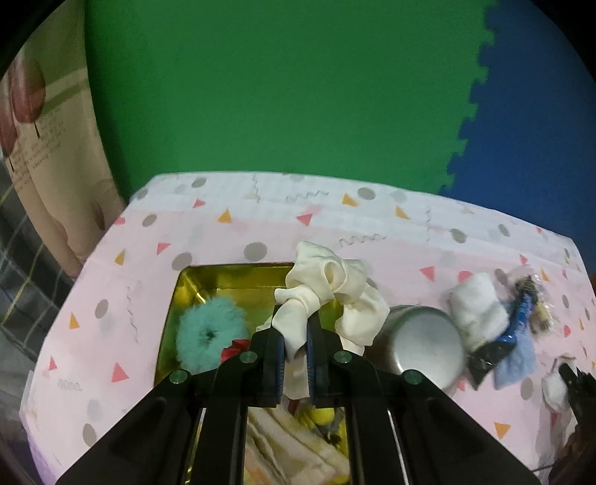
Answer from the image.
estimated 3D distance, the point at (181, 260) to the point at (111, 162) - 47.8 centimeters
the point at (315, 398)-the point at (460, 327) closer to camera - the point at (315, 398)
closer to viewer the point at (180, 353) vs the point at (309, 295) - the point at (309, 295)
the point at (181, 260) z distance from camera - 28.8 centimeters
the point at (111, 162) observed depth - 45.1 centimeters
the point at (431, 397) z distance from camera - 5.4 centimeters
